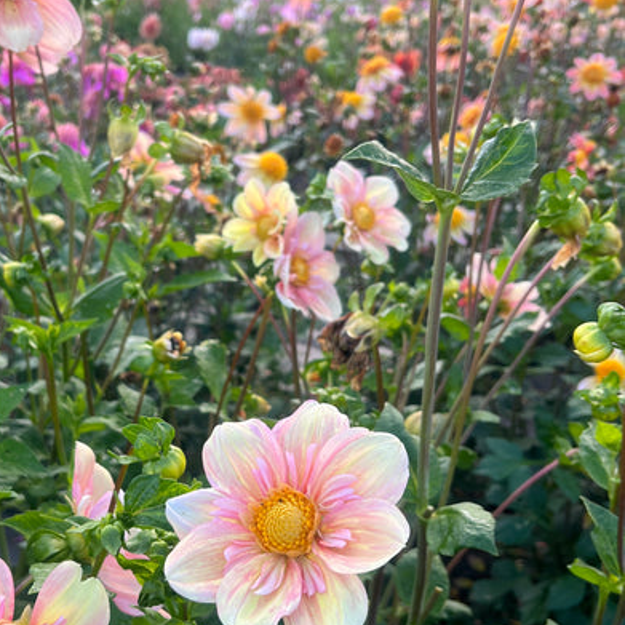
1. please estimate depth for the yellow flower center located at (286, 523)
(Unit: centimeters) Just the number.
46.0
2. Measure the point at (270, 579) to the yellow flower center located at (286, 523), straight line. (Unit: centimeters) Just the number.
2.3
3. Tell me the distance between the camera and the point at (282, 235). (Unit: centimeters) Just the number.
73.1
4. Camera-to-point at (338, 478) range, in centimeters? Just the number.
45.0
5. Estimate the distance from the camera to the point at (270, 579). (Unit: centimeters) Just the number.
45.6
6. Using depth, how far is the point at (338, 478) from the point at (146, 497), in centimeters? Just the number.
7.9
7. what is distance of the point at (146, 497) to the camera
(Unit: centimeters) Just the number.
47.2
